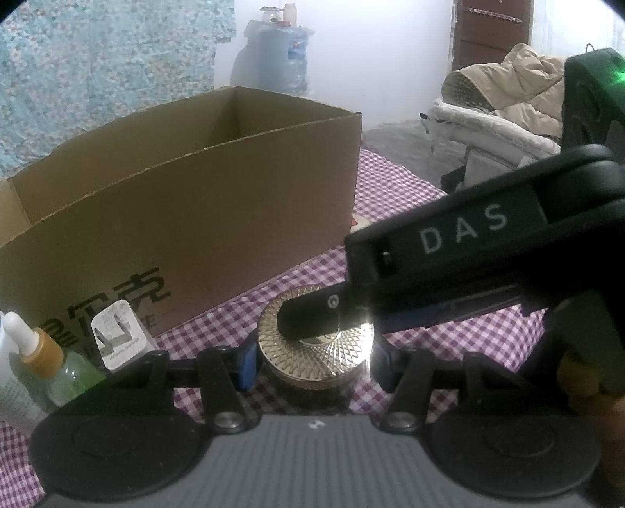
Find a gold faceted metal lid and give the pixel.
(344, 354)
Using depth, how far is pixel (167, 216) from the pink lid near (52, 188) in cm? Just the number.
no pink lid in this image
Is an open brown cardboard box visible?
yep
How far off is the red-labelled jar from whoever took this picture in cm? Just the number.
not in this picture
